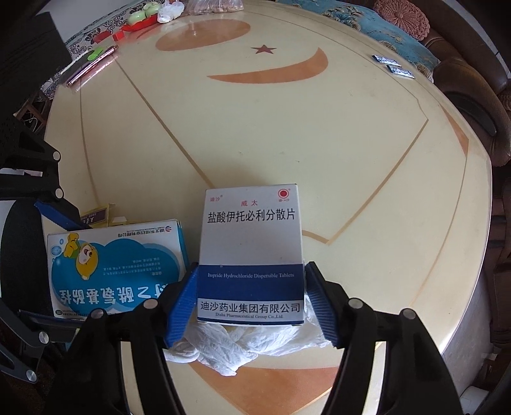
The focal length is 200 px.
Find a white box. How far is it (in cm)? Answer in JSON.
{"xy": [251, 262], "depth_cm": 10.2}
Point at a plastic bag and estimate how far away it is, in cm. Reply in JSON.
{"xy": [220, 348], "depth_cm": 9.2}
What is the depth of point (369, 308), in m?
0.066
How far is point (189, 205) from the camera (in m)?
0.146
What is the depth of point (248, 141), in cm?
16.2
